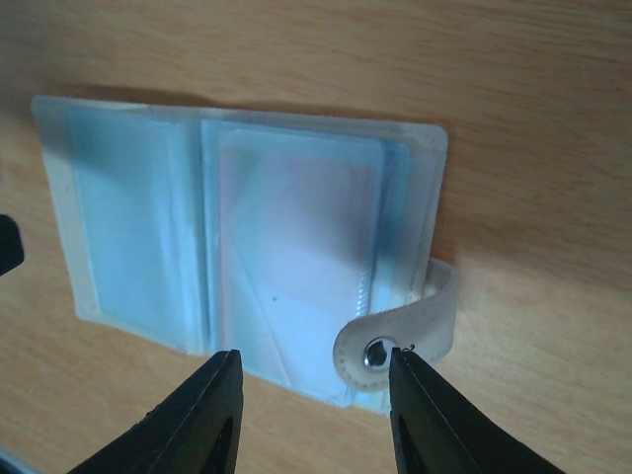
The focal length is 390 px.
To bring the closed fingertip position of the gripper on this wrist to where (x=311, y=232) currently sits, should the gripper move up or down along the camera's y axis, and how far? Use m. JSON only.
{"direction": "up", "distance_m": 0.034}

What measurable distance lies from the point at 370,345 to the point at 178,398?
0.050 meters

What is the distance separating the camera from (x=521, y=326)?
0.123m

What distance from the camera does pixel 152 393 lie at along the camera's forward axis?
0.641 ft

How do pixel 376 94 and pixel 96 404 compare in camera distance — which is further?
pixel 96 404

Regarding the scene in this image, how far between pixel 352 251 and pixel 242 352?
0.065 m

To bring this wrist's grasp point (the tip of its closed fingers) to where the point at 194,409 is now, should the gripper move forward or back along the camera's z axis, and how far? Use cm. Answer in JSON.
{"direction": "back", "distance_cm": 3.1}

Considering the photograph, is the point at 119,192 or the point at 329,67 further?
the point at 119,192

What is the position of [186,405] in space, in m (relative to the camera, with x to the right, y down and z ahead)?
(-0.022, 0.029, 0.065)

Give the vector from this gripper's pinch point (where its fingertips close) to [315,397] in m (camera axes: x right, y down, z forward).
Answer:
(0.000, 0.027, 0.050)

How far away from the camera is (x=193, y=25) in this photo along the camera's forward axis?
5.08 inches

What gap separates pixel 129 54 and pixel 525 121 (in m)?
0.134

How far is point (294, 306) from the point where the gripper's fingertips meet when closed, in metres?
0.043

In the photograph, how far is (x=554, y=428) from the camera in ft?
0.423

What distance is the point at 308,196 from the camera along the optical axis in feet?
0.403

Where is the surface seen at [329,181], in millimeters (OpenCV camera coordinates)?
(5, -16, 119)

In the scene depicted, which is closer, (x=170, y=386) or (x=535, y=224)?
(x=535, y=224)

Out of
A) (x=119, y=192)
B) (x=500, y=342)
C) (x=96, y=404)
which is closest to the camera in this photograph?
(x=500, y=342)

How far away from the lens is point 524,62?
0.101 meters

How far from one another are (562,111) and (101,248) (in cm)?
17.6

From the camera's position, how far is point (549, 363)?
12.3 cm

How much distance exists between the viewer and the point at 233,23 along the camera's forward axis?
0.124 meters

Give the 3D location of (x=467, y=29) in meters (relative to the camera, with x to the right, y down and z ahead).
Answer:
(0.041, -0.055, 0.103)

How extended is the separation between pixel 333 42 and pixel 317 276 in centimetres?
7.3

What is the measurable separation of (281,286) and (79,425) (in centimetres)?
18.2

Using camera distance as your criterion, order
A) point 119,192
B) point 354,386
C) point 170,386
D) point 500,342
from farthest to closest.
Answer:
1. point 170,386
2. point 119,192
3. point 500,342
4. point 354,386

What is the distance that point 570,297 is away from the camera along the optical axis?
115 mm
